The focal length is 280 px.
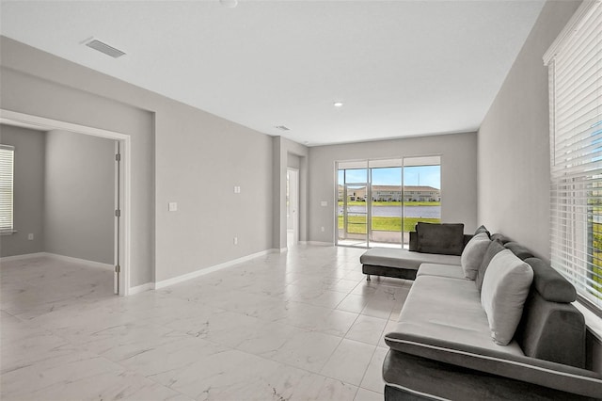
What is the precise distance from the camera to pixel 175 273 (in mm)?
4535

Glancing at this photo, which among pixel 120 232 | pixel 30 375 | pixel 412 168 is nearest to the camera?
pixel 30 375

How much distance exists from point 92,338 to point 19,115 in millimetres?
2389

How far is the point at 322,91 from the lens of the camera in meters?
4.12

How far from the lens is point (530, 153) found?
8.53 ft

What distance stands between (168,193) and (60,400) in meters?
2.96

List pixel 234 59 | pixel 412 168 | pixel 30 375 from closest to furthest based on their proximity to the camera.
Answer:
pixel 30 375, pixel 234 59, pixel 412 168

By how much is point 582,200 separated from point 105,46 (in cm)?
419

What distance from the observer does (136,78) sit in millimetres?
3686

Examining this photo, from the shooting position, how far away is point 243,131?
612cm

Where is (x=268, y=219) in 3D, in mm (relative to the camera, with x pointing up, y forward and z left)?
(-480, 7062, 808)

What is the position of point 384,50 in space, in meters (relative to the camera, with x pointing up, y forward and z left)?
(1.57, 2.96, -0.87)

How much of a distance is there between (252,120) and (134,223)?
2.88 m

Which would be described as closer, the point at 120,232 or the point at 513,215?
the point at 513,215

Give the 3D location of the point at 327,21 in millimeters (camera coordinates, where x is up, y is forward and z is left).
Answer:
(1568, 2482, -235)

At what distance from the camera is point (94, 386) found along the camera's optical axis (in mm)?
2045

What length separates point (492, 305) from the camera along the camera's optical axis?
181cm

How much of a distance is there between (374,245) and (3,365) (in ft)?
23.1

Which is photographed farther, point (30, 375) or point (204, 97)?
point (204, 97)

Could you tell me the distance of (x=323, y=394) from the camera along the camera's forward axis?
6.36 feet

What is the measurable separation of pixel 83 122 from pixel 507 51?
4.90 metres

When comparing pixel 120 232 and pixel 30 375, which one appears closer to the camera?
pixel 30 375

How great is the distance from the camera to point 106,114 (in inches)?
147
